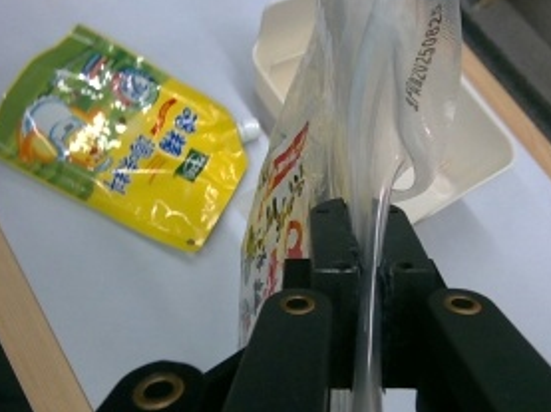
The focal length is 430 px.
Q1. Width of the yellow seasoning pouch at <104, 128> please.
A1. 14 cm

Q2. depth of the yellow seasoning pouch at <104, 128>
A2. 37 cm from the camera.

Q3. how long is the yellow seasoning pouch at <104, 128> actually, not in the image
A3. Roughly 20 cm at its longest.

